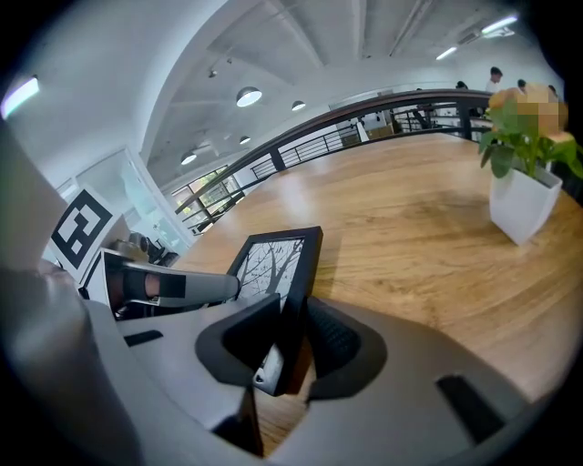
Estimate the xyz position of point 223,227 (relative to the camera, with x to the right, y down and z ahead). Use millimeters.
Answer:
(-215, -7, 397)

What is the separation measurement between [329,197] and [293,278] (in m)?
0.191

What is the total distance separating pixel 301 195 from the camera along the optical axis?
1.092 ft

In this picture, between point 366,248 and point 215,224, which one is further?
point 215,224

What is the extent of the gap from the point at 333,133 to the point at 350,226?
6223mm

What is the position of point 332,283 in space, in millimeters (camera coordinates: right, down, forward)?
(36, 50, 121)

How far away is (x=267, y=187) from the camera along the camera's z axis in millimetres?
584

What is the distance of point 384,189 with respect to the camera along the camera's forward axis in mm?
205

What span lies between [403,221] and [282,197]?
30.5 centimetres

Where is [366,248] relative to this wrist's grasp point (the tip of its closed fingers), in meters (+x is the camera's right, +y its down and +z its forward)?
(0.084, -0.033, 0.028)

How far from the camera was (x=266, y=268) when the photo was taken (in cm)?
13.8

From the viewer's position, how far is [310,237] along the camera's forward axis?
0.139 metres

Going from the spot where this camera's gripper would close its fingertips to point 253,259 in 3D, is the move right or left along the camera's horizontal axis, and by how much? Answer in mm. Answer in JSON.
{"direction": "left", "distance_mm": 38}

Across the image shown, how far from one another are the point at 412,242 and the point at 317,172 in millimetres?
407

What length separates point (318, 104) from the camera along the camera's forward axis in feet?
13.281

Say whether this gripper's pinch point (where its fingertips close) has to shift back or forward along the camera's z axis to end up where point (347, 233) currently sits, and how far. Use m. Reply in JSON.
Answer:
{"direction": "forward", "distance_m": 0.058}

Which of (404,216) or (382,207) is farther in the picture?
(382,207)

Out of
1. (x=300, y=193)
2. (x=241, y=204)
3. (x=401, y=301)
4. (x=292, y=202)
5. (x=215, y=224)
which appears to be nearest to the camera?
(x=401, y=301)

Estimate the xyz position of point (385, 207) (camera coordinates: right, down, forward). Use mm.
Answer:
(128, -30, 170)

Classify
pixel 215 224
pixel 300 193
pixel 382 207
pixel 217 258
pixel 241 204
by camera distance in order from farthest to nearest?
1. pixel 241 204
2. pixel 215 224
3. pixel 300 193
4. pixel 217 258
5. pixel 382 207

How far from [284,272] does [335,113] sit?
2.865 ft

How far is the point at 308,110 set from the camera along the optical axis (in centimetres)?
431.2

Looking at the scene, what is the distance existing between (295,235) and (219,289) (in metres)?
0.093

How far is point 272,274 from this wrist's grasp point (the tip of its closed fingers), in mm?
29

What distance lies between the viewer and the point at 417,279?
85 mm

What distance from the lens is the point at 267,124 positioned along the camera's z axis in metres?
4.749

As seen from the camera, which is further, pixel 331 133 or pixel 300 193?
pixel 331 133
